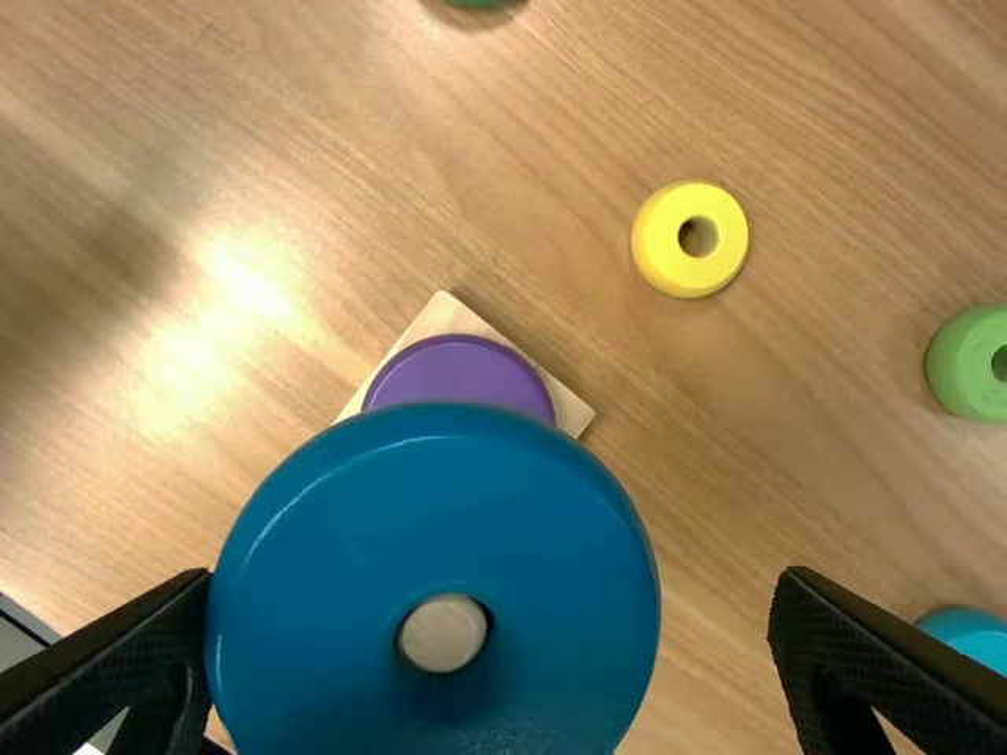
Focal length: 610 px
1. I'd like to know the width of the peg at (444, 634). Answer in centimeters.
Somewhere near 1.2cm.
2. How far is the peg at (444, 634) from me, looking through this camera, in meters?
Roughly 0.083m from the viewpoint.
